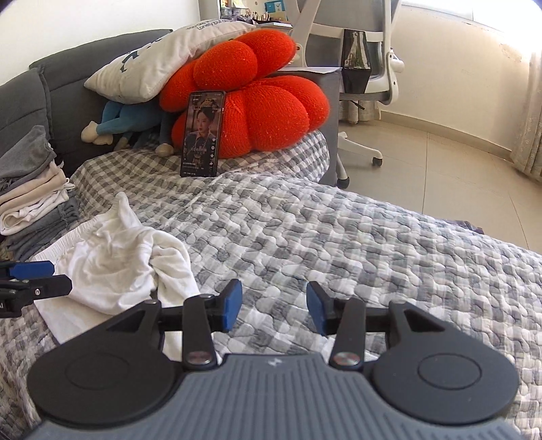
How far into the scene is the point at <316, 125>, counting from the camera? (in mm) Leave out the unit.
503

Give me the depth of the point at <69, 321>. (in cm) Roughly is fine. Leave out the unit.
20

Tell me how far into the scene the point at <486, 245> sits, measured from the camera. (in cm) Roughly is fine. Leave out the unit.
24

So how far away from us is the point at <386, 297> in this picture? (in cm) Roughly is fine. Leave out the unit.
21

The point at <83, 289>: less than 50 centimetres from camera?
Yes

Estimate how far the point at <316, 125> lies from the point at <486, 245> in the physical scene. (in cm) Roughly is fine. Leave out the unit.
40

